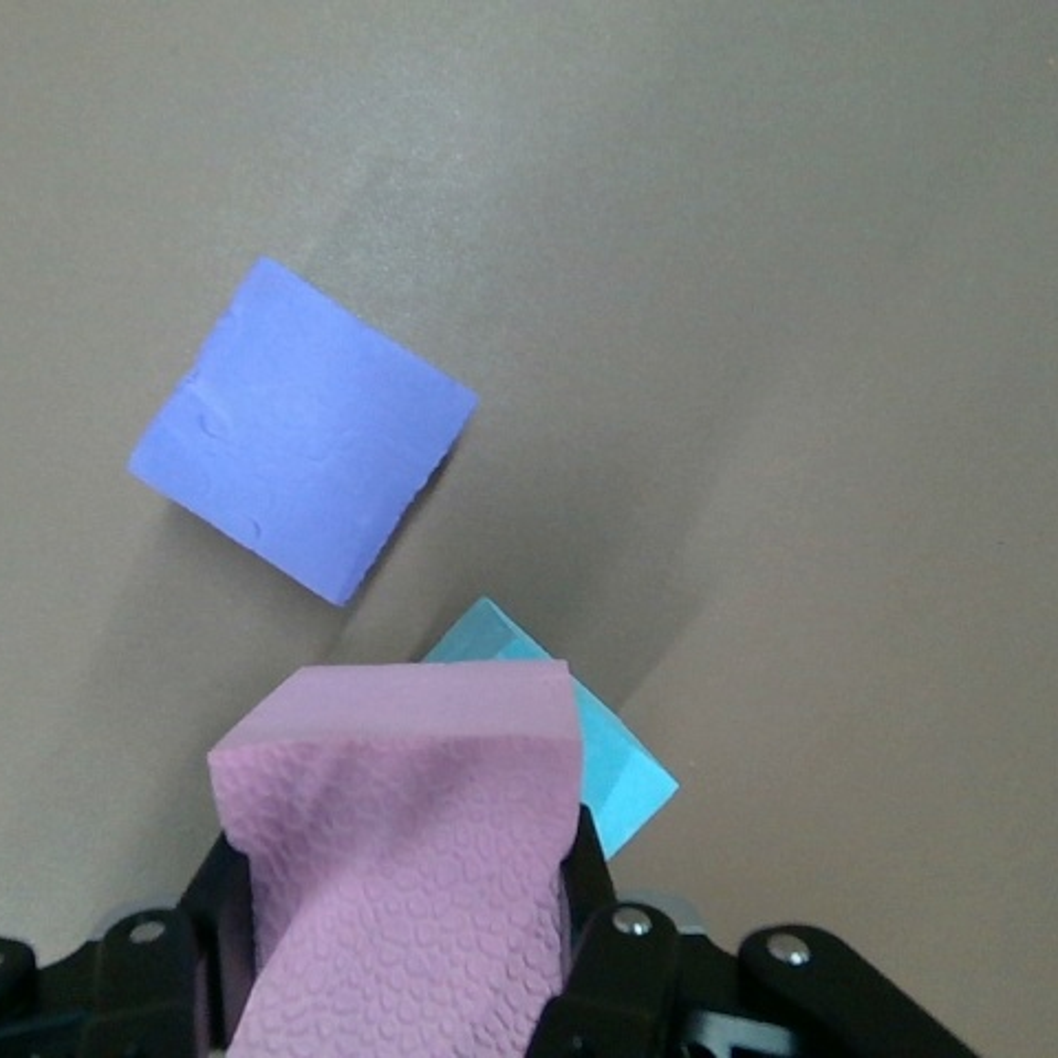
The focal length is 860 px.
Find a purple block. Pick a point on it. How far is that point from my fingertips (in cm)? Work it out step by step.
Where the fingertips would meet: at (410, 843), depth ≈ 16.4 cm
Purple block: at (305, 430), depth ≈ 19.5 cm
Forward = object depth − fingertip depth = 19.5 − 16.4 = 3.1 cm
Right of the fingertips ≈ -2.6 cm
Down from the fingertips ≈ -8.3 cm
Total distance = √(forward² + right² + down²) = √(3.1² + (-2.6)² + (-8.3)²) = 9.2 cm
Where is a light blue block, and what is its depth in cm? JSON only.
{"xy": [613, 772], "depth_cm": 21.2}
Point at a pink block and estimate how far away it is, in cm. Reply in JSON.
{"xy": [411, 851], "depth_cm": 13.5}
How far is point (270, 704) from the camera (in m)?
0.158
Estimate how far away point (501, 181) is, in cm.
25.0
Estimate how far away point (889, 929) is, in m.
0.289
